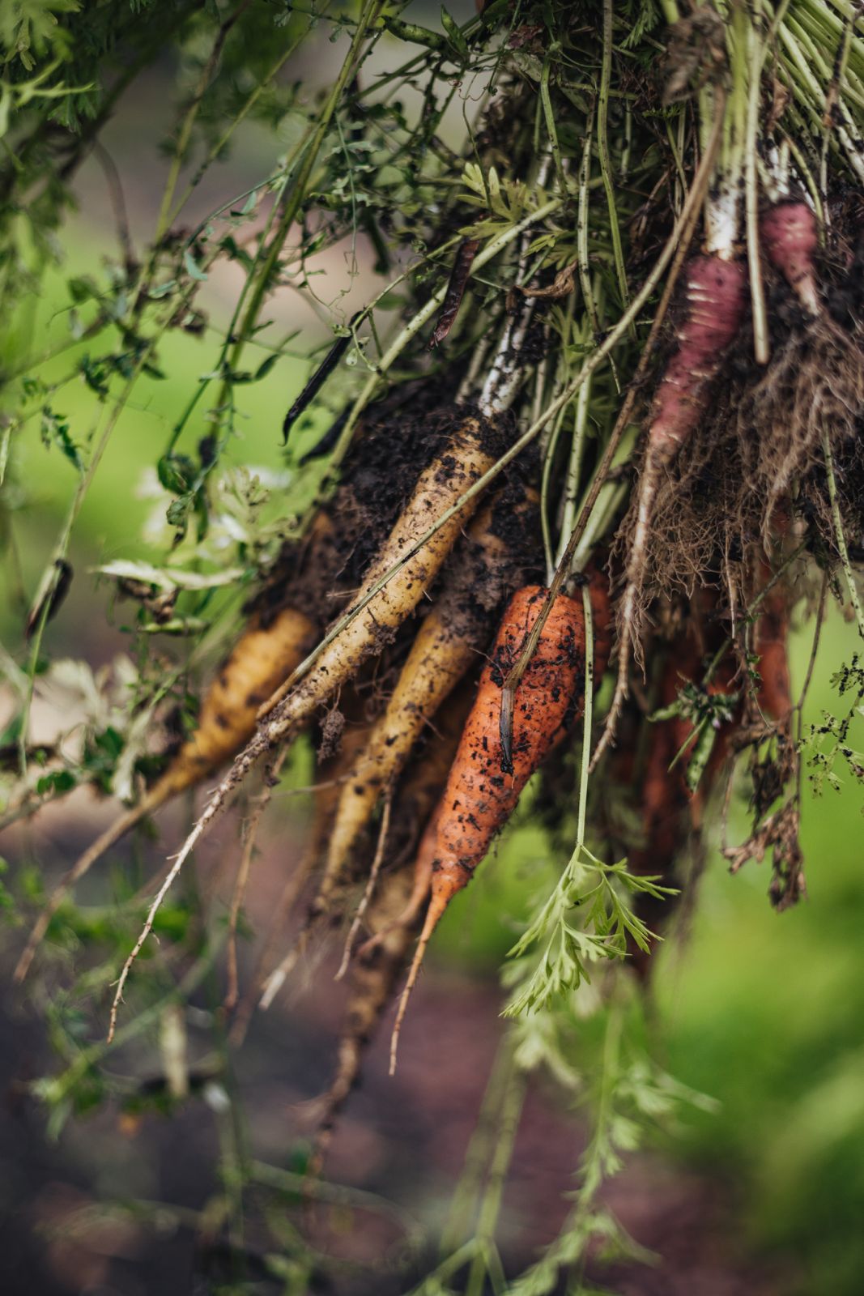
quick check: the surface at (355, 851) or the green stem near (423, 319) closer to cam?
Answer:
The green stem near (423, 319) is in front.
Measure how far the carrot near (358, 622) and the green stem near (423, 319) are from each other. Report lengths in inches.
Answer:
Looks like 3.7 in.
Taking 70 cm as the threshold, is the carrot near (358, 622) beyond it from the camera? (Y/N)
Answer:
N
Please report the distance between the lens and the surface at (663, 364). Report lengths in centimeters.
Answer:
Looks like 34.2 cm.
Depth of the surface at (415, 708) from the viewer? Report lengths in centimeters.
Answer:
Maybe 39.2 cm.
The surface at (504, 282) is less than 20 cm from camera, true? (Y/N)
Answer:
N
